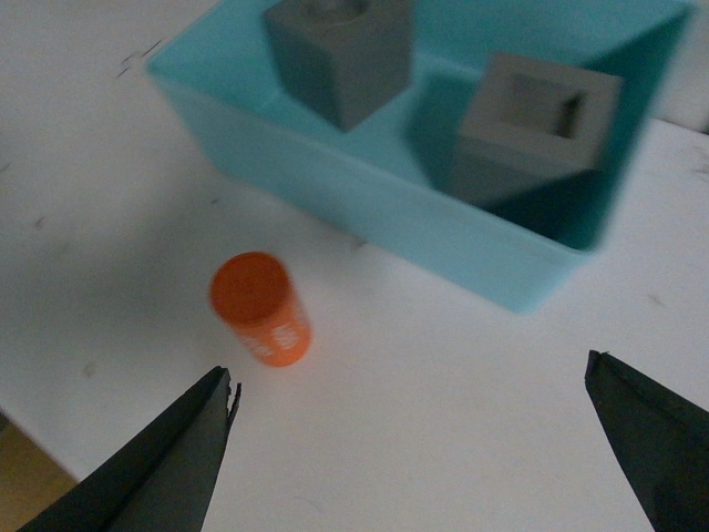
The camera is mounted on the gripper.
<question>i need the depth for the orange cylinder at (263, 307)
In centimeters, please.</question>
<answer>around 23cm</answer>
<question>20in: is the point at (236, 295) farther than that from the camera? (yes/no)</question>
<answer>no</answer>
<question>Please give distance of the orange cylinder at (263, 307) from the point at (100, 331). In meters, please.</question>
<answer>around 0.16m</answer>
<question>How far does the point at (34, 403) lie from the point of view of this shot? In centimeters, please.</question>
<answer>around 30cm</answer>
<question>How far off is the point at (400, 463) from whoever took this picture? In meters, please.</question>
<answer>around 0.27m</answer>
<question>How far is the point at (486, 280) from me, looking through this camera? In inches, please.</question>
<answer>around 11in</answer>
